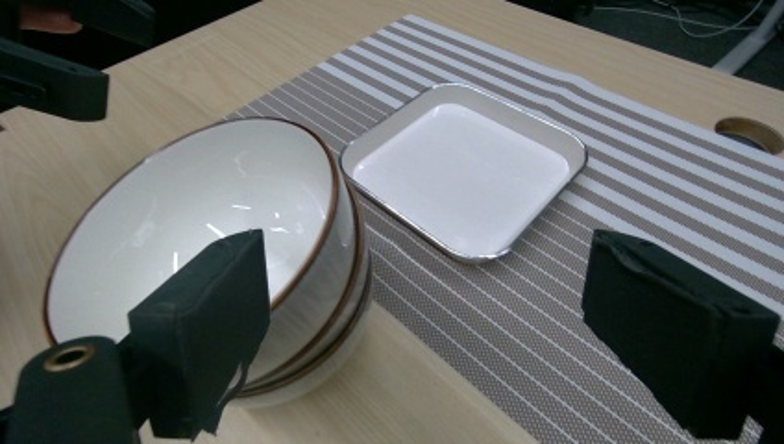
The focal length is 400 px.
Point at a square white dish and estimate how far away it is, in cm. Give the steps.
Position in the image: (465, 163)
Endpoints: (395, 112), (537, 213)
Apparent size = √((537 - 395)² + (213 - 112)²) = 174 px
Physical size ≈ 14.5 cm
Distance from the camera = focal length × physical size / apparent size = 400 × 14.5 / 174 = 33.3 cm
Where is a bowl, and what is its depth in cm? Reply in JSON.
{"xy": [246, 176], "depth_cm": 19.5}
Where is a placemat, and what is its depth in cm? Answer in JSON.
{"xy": [675, 187], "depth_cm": 30.1}
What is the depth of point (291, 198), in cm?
19.7
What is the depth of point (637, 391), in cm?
21.6
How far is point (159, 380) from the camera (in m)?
0.063
